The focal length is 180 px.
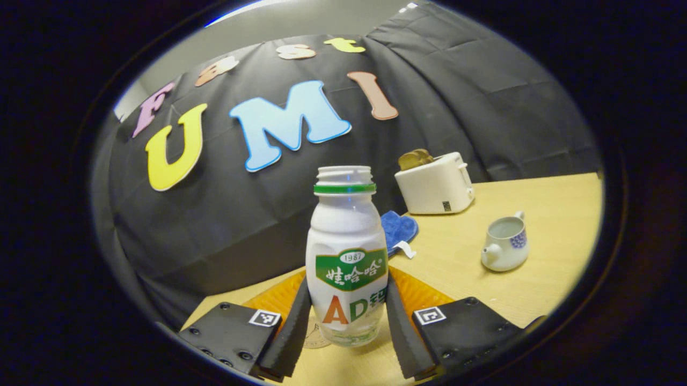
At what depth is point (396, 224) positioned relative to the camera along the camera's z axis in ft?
1.538

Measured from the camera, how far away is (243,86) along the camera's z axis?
1.577ft

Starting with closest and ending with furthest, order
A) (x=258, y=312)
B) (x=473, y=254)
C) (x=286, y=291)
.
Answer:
1. (x=258, y=312)
2. (x=286, y=291)
3. (x=473, y=254)

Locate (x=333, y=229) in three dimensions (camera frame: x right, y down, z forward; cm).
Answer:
(-0.5, 2.2, 9.6)

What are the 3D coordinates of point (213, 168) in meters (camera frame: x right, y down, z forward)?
(-0.434, -0.105, 0.452)

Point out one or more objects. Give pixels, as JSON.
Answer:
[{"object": "water bottle", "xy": [346, 251]}]

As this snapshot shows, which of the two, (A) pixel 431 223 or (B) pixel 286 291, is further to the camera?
(A) pixel 431 223

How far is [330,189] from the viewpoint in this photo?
0.098 metres

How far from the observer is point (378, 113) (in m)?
0.622

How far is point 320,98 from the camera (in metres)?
0.552

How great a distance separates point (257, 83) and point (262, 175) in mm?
467

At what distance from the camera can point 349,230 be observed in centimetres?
9.5

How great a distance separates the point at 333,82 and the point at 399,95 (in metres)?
0.330

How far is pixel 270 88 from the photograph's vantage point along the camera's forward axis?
1.671 ft

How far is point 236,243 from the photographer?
1.528 feet

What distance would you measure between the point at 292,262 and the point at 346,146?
490mm

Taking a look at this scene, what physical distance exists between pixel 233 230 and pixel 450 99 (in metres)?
1.097

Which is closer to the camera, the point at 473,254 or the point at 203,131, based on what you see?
the point at 473,254
